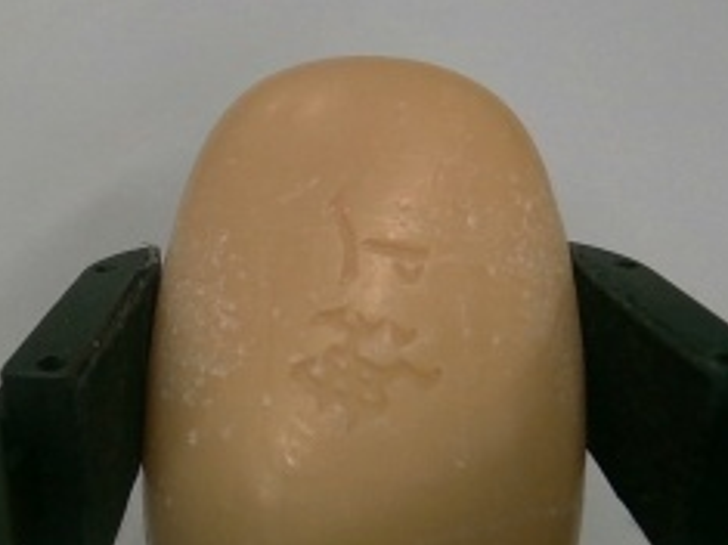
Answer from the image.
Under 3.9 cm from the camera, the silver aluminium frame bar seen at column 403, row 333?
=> not in view
So how far away from us is the spot at column 429, row 261 in this picture in centimeters? Digits only.
=> 7.9
Between the spot at column 661, row 419 and the spot at column 500, row 131, how far is it in centimeters? Digits only.
=> 4.1
I'd like the distance from the camera to the soap bar seen at column 370, row 348. Report lengths in centimeters. Digits only.
=> 7.4
